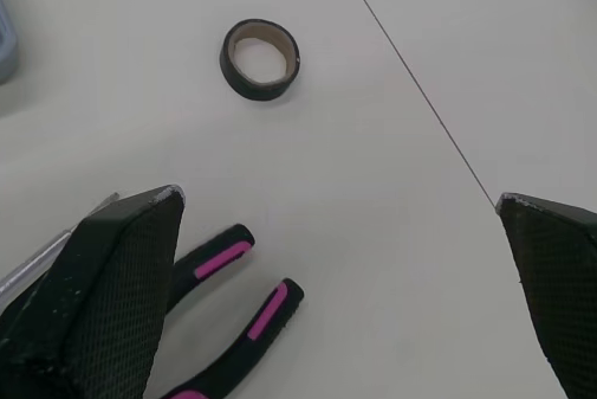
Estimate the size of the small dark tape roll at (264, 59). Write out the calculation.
Actual span: about 4.1 cm
Endpoints: (220, 59), (299, 59)
Span in the image = 299 - 220 = 79 px
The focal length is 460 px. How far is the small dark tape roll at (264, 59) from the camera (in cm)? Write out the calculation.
Distance from the camera = focal length * actual span / span in the image = 460 * 4.1 / 79 = 23.9 cm
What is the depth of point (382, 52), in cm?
27.6
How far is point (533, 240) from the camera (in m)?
0.088
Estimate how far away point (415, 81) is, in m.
0.278
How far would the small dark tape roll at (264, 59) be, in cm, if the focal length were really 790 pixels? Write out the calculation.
Distance from the camera = focal length * actual span / span in the image = 790 * 4.1 / 79 = 41.0 cm
